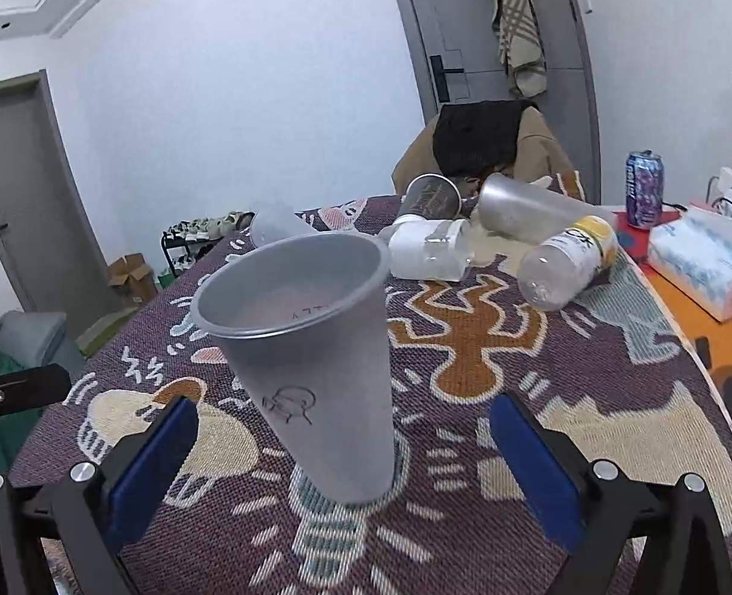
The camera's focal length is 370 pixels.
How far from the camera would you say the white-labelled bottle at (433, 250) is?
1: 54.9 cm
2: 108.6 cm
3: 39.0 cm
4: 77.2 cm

3

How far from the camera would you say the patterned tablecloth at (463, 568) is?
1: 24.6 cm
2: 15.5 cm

2

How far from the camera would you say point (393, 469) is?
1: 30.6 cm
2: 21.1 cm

2

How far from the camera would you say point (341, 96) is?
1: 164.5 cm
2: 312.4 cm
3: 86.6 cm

1

